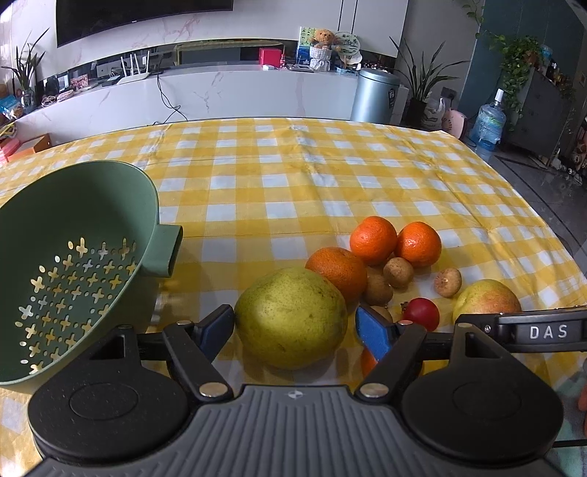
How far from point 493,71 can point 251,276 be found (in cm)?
281.6

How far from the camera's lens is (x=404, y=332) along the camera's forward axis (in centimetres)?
9.0

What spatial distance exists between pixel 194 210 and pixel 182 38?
169.0cm

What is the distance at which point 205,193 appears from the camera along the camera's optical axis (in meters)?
0.292

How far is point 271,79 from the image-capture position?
1.375 m

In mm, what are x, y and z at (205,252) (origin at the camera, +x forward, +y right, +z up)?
(231, -78, -6)

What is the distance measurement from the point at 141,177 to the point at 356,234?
0.176 meters

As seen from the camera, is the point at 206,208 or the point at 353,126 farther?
the point at 353,126

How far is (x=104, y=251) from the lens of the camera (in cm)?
21.4

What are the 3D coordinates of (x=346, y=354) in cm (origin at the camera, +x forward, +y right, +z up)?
(17.9, 3.6, -7.6)

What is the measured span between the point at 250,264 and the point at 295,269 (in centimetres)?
8.3

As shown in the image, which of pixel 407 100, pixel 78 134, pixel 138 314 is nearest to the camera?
pixel 138 314

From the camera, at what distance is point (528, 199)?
1.361 m

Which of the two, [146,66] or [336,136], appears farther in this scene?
[146,66]

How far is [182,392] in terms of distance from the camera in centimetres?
5.7

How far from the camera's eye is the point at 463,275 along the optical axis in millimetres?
243

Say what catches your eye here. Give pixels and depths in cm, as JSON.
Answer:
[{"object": "green pear", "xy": [291, 317], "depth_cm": 13.6}]

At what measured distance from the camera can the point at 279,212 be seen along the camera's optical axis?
28.0cm
